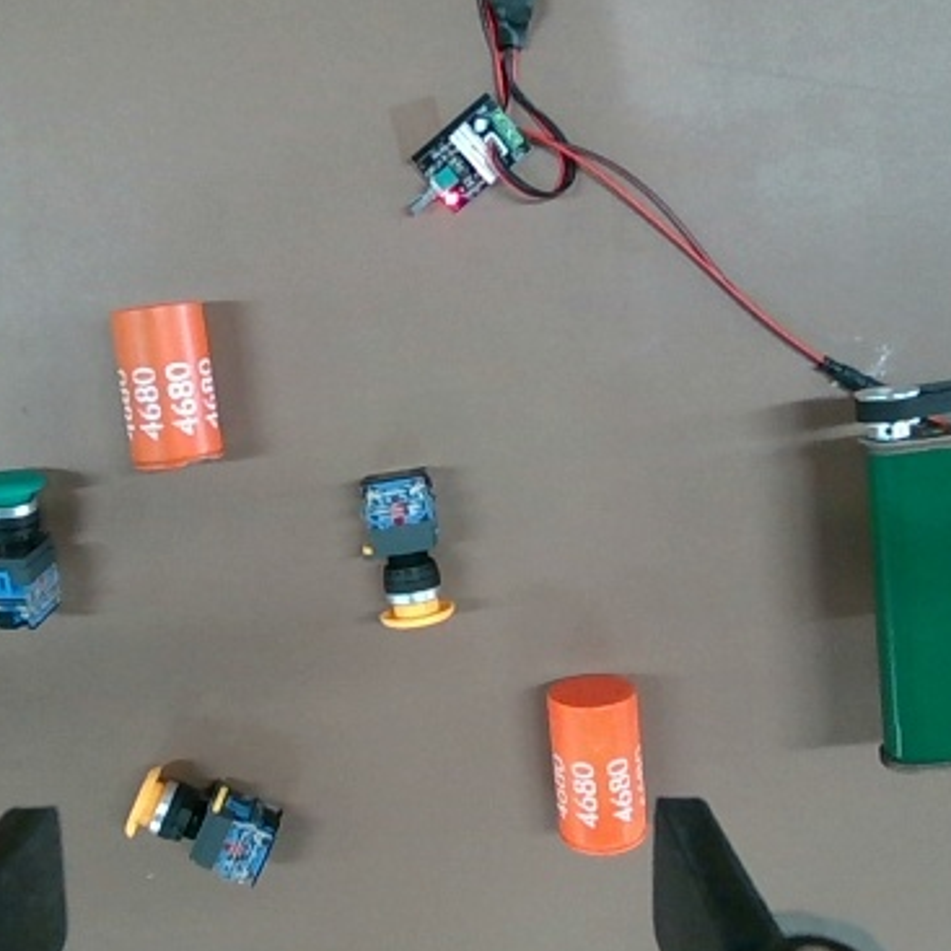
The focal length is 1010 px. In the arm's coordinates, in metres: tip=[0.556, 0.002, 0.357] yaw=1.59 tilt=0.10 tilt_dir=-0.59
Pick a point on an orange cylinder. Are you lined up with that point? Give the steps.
Orange cylinder: at (164, 358)
Going straight down, the gripper lands at: (450, 444)
Gap right in the picture ≈ -0.136 m
Gap up in the picture ≈ 0.050 m
Picture right, in the arm's axes = (cos(yaw), sin(yaw)) = (cos(1.59), sin(1.59)) = (-0.019, 1.000)
Picture up, in the arm's axes = (-sin(yaw), cos(yaw)) = (-1.000, -0.019)
Move = gap right × picture right + gap up × picture up = -0.136 × (-0.019, 1.000) + 0.050 × (-1.000, -0.019) = (-0.047, -0.137) m
Target = tip + move = (0.556, 0.002) + (-0.047, -0.137) = (0.509, -0.135) m
Length of the move = √((-0.047)² + (-0.137)²) = 0.145 m
Lined up (within 0.02 m)? 0.145 ≥ 0.02, so no
